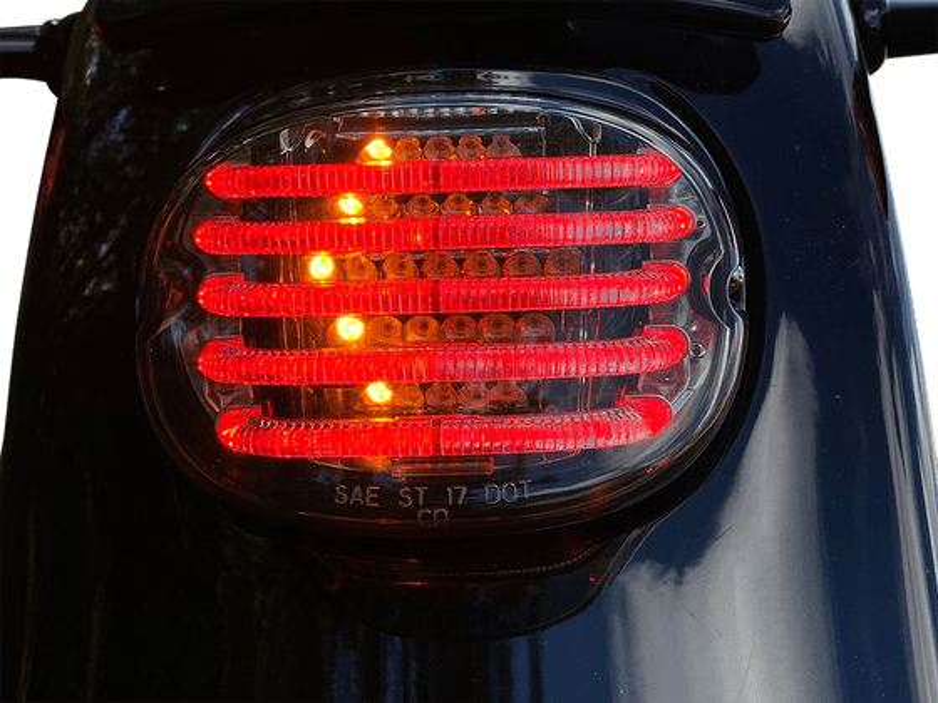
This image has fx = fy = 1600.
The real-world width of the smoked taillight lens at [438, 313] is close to 13.9 cm.
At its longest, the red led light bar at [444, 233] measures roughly 11.5 cm.
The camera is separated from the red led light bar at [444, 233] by 36.4 cm.
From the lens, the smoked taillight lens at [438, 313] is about 37.0 cm away.
